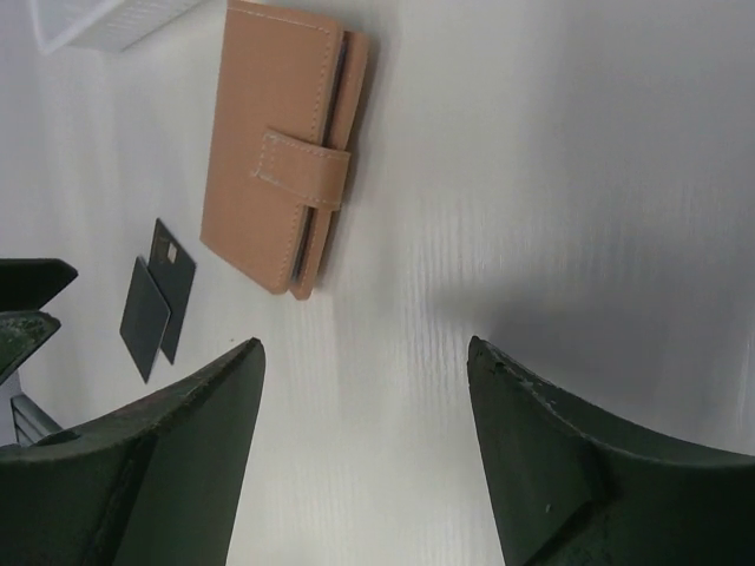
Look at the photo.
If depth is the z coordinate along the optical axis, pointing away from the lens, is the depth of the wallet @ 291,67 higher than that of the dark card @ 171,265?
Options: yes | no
no

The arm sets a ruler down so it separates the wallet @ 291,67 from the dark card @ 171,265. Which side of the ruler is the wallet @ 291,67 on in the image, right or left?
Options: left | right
right

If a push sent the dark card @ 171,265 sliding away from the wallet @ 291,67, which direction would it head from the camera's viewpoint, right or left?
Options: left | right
left

